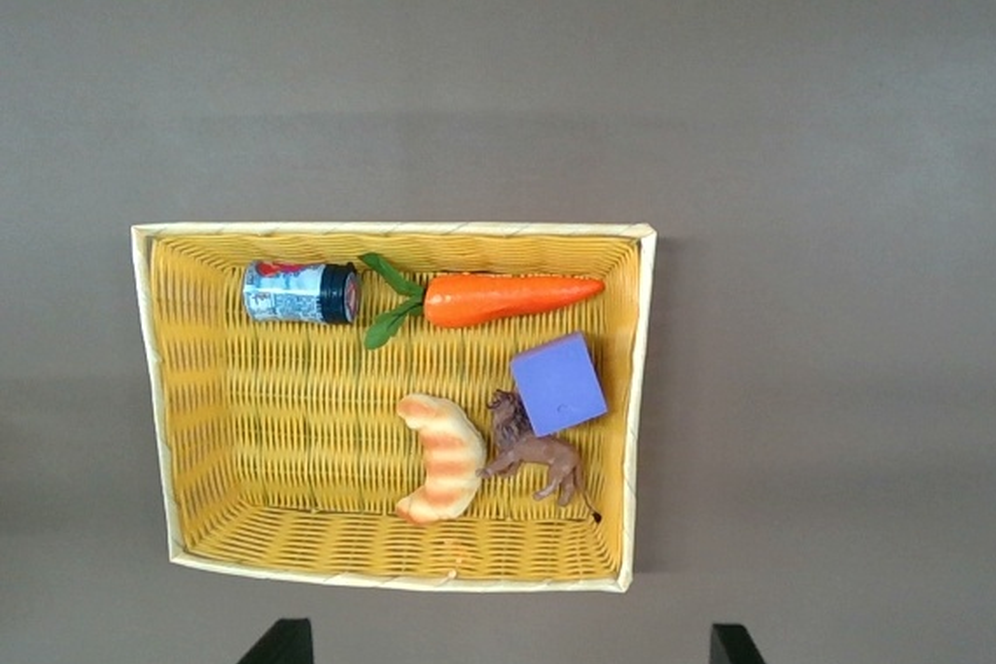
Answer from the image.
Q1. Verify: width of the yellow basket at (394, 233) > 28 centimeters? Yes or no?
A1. yes

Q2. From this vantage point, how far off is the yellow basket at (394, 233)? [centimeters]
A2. 48.1

